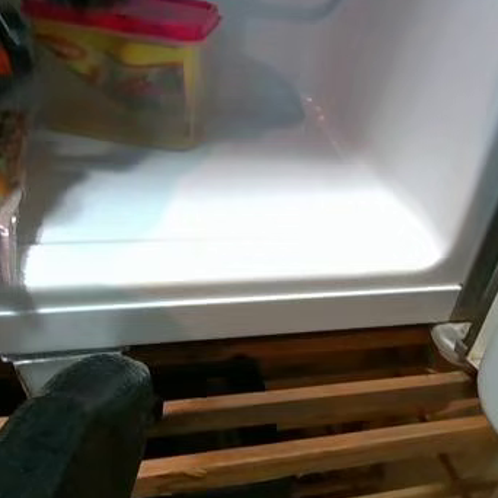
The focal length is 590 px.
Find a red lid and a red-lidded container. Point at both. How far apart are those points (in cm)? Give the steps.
Red lid: at (159, 15), depth ≈ 31.5 cm
Red-lidded container: at (123, 69), depth ≈ 32.3 cm
Difference across the image ≈ 3.4 cm
Depth difference = 32.3 - 31.5 = 0.8 cm
Total distance = √(difference across the image² + depth difference²) = √(3.4² + 0.8²) = 3.5 cm
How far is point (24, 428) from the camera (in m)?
0.068
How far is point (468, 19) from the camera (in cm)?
23.5
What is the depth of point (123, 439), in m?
0.083
